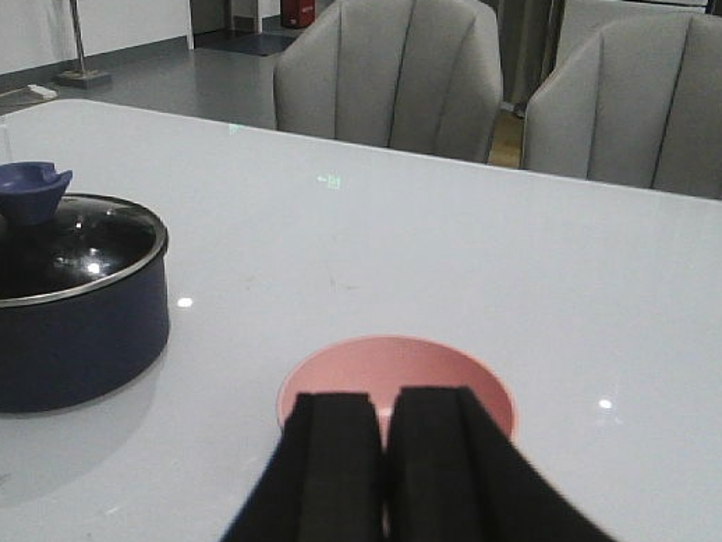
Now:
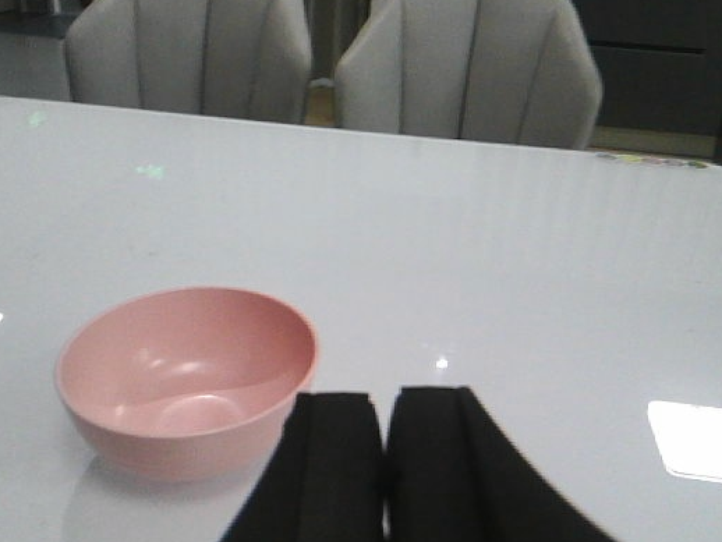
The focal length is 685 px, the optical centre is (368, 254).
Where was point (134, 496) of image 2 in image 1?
hidden
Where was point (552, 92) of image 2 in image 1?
out of view
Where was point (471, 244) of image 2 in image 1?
[668, 311]
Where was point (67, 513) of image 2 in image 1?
hidden
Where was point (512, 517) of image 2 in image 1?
on the gripper
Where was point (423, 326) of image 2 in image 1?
[612, 397]
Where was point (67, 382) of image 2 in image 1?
[287, 416]
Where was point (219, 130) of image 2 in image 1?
[411, 167]
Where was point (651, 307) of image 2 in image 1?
out of view
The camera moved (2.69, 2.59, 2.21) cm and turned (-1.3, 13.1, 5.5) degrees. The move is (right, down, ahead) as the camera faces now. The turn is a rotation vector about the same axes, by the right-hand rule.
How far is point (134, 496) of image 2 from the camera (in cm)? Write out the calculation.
Same point in image 1: hidden, so can't triangulate
Estimated depth ~ 34.9 cm
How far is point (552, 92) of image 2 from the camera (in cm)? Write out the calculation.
Same point in image 1: out of view, so can't triangulate
Estimated depth ~ 122.5 cm
